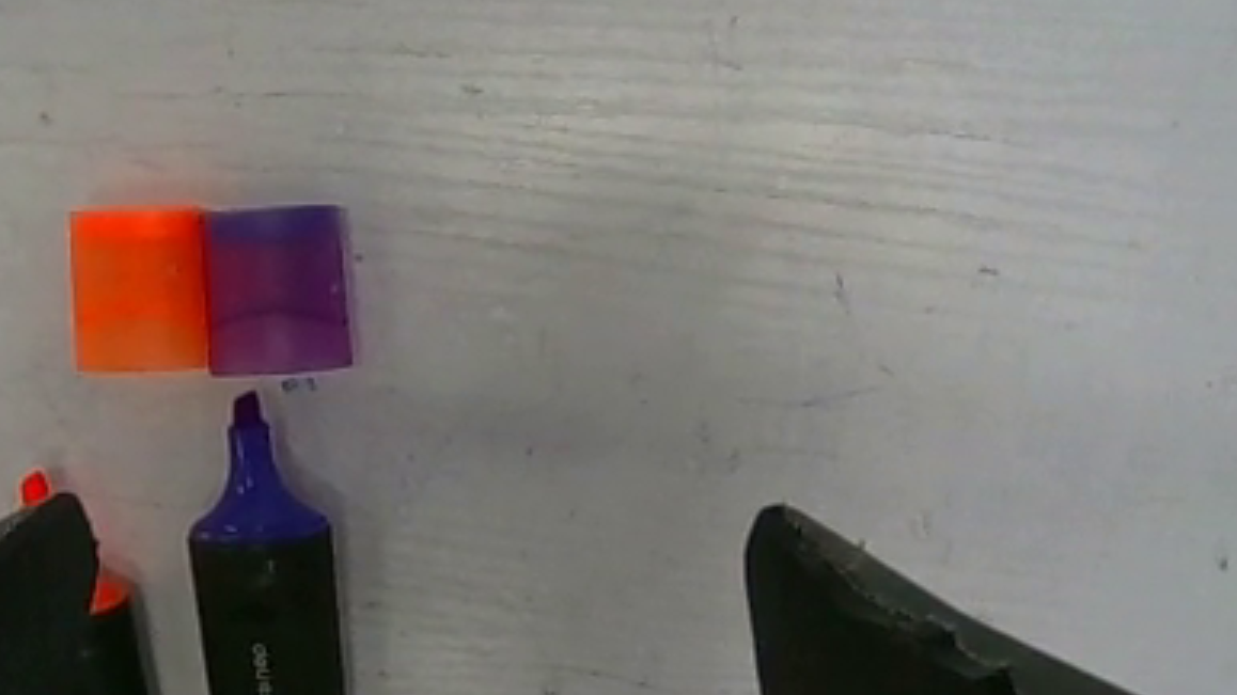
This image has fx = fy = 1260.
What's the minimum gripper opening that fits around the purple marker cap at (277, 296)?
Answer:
0.026 meters.
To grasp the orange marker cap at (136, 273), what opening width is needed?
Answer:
0.026 meters.
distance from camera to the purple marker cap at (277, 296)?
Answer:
0.228 meters.
